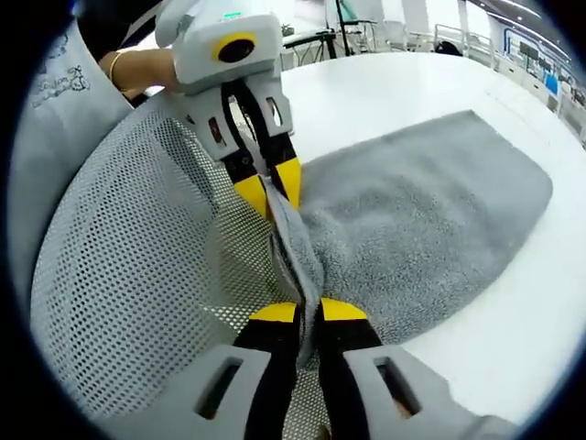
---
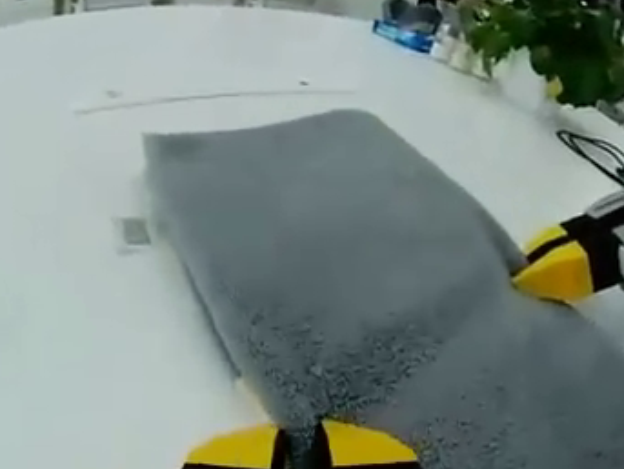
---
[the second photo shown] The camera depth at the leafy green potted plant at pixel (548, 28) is 52 cm.
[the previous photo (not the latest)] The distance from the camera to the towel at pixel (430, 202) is 14 cm.
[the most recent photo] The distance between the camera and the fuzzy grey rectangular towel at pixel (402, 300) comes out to 16 cm.
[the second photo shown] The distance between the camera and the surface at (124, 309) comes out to 15 cm.
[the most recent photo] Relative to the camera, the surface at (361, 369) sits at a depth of 13 cm.
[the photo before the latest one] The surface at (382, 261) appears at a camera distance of 13 cm.
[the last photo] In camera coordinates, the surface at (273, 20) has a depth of 72 cm.
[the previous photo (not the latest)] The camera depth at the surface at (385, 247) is 13 cm.
